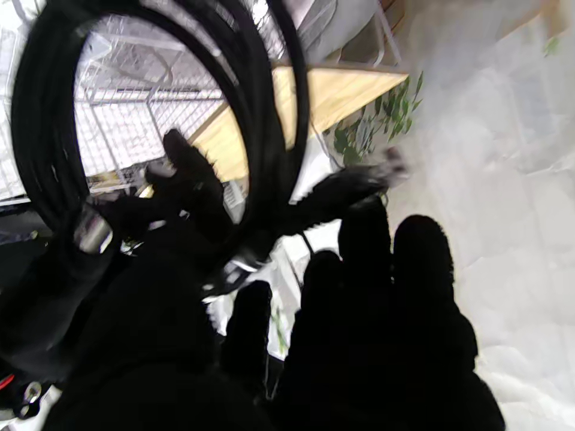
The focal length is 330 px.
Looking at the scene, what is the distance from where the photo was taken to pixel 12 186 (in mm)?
757

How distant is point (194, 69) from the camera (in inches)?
22.24

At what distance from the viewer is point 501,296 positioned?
561 millimetres

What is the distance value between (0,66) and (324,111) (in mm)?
391

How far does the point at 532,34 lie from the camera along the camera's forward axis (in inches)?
17.97

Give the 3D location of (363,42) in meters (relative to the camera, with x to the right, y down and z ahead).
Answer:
(0.190, -0.426, 0.818)

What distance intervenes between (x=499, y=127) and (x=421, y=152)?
0.175m

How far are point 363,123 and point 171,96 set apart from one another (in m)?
0.485

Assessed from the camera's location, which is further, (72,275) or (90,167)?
(90,167)

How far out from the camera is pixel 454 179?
2.038 feet

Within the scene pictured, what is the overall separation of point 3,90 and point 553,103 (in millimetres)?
745

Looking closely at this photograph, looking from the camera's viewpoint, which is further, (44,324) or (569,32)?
(569,32)

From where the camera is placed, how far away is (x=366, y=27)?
0.804m

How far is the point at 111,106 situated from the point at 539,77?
0.663m

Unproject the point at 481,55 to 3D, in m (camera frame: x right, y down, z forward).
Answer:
(0.318, -0.261, 0.530)

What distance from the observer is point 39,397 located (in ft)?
0.618

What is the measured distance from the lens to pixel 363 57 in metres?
0.824

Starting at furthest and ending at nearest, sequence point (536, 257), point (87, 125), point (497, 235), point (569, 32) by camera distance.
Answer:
1. point (87, 125)
2. point (497, 235)
3. point (536, 257)
4. point (569, 32)

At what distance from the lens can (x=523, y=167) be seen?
1.626 feet

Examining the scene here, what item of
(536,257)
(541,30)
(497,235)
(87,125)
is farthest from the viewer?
(87,125)

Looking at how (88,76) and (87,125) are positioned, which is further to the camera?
(87,125)

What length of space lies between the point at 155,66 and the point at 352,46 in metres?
0.544

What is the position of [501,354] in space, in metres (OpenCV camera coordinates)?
(0.398, 0.259, 0.576)
